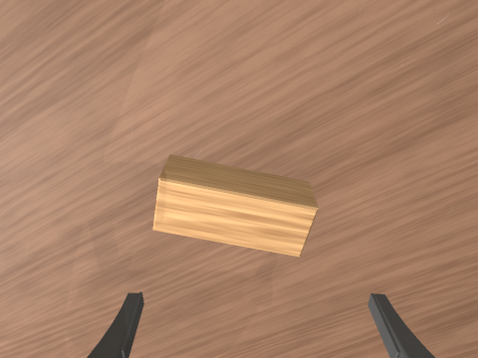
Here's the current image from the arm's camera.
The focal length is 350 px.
Q: Going by depth from the camera, is the spot at <50, 245> the nearer one relative to the block at <234, 206>?
A: nope
Q: From the camera's point of view, is the spot at <31, 297> more than 500mm away?
A: nope
Q: depth of the spot at <13, 204>
(in mm) Reply in plain English.
A: It's about 248mm away.
Q: Range to the spot at <292, 289>, in mm? Reply in plain English.
A: Maybe 283mm.
Q: Which is nearer to us in this shot, the spot at <54, 347> or the spot at <4, 193>? Reply in plain English.
A: The spot at <4, 193> is the nearer one.
Q: Measure the spot at <380, 28> to the block at <234, 206>, straight line. (in mm) Reply in plain English.
A: That's roughly 129mm.
